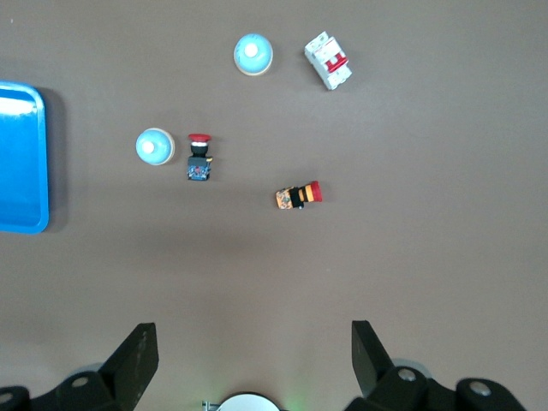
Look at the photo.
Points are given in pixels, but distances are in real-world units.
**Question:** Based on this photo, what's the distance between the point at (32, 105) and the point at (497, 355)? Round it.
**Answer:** 39 in.

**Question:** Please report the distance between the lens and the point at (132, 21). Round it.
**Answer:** 22 in.

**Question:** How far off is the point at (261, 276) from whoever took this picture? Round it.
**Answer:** 25 in.

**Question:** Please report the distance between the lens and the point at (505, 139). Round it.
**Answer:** 22 in.

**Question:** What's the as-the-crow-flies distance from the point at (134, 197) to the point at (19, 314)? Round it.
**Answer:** 14 in.

